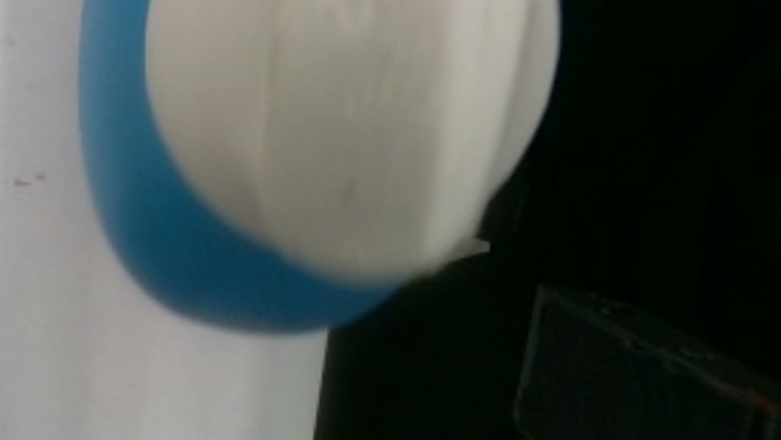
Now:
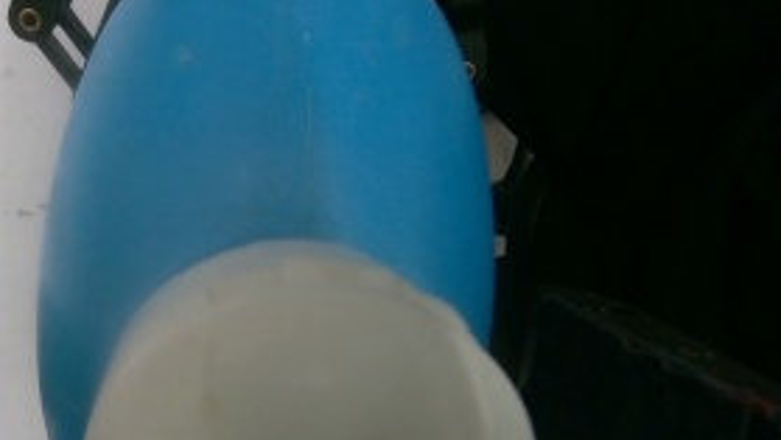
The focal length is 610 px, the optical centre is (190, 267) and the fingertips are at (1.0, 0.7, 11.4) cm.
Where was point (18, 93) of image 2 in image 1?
[18, 62]
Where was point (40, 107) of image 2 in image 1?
[42, 76]
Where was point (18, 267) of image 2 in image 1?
[14, 239]
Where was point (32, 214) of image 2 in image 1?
[29, 183]
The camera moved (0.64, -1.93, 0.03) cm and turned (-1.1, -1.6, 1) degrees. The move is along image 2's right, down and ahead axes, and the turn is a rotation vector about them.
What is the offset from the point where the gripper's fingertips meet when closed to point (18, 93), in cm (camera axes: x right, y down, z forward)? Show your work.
In image 1: (18, 62)
Lens distortion: small
Corrected for the turn = (18, 62) rotated by (1.1, 1.6, -1) degrees = (32, 53)
Disparity in y = 53 − 93 = -40 px
Pixels from centre = 53 − 267 = -214 px
Depth = (focal length × move down − pixels from centre × move ahead) / disparity = (610 × (-1.93) − (-214) × 0.03) / (-40) = (-1177.3 − (-6.42)) / (-40) = -1170.88 / (-40) = 29.3 cm
Right of the camera = (x − centre x) × depth / focal length = (18 − 190) × 29.3 / 610 = -8.3 cm
Down from the camera = (y − centre y) × depth / focal length = (93 − 267) × 29.3 / 610 = -8.4 cm
From the fingertips = (right, down, depth) − fingertips = (-8.3, -8.4, 29.3) − (1.0, 0.7, 11.4) = (-9.3, -9.1, 17.9) cm
Would closing now pinch that exact spot? no
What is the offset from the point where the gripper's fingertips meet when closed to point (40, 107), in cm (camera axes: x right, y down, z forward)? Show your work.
In image 1: (42, 76)
Lens distortion: small
Corrected for the turn = (42, 76) rotated by (1.1, 1.6, -1) degrees = (56, 67)
Disparity in y = 67 − 107 = -40 px
Pixels from centre = 67 − 267 = -200 px
Depth = (focal length × move down − pixels from centre × move ahead) / disparity = (610 × (-1.93) − (-200) × 0.03) / (-40) = (-1177.3 − (-6)) / (-40) = -1171.3 / (-40) = 29.3 cm
Right of the camera = (x − centre x) × depth / focal length = (40 − 190) × 29.3 / 610 = -7.2 cm
Down from the camera = (y − centre y) × depth / focal length = (107 − 267) × 29.3 / 610 = -7.7 cm
From the fingertips = (right, down, depth) − fingertips = (-7.2, -7.7, 29.3) − (1.0, 0.7, 11.4) = (-8.2, -8.4, 17.9) cm
Would closing now pinch that exact spot? no
